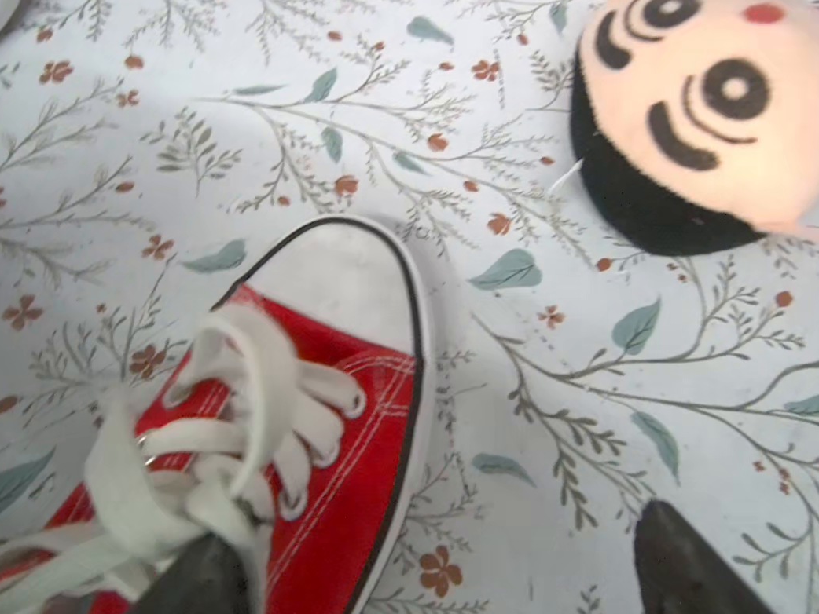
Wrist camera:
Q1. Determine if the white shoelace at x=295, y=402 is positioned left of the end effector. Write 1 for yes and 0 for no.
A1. 1

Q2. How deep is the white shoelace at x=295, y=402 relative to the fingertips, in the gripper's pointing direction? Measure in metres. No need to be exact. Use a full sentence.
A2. Along the gripper's pointing direction, the white shoelace at x=295, y=402 lies ahead of the fingertips by 0.05 meters.

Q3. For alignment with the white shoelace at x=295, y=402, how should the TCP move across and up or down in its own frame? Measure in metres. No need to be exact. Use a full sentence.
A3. In the gripper's frame, pointing the fingers straight at the white shoelace at x=295, y=402 calls for a shift of 0.05 meters to the left and 0.02 meters down.

